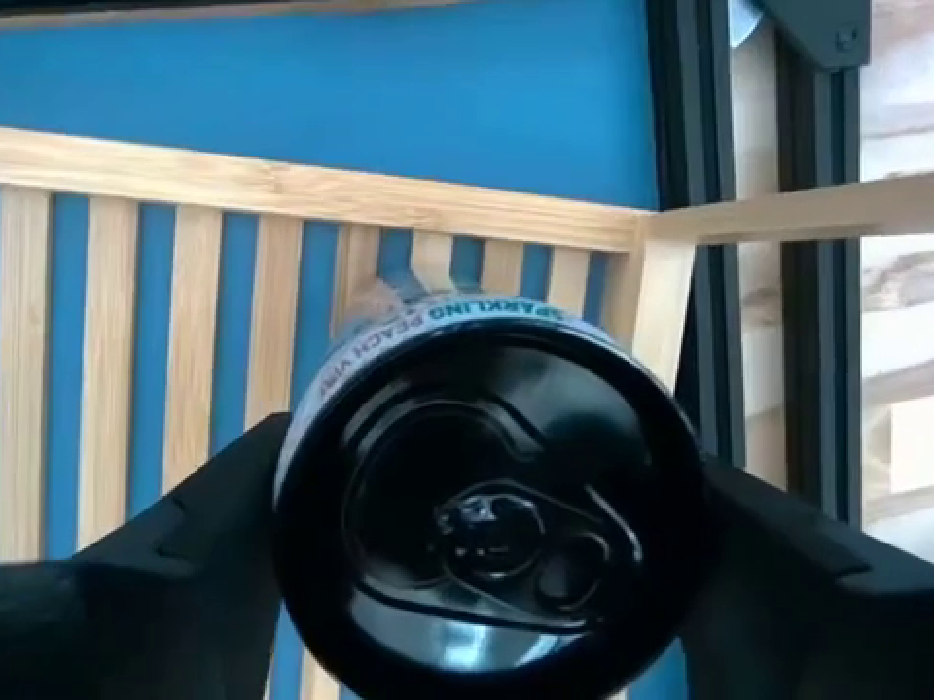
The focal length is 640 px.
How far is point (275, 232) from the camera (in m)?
0.214
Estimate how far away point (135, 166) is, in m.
0.195
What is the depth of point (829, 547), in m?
0.070
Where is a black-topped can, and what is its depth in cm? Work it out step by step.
Pixel: (495, 551)
Edge pixels: (275, 487), (703, 487)
Apparent span = 703 - 275 = 428 px
True span ~ 5.5 cm
Depth = focal length * true span / apparent span = 640 * 5.5 / 428 = 8.2 cm
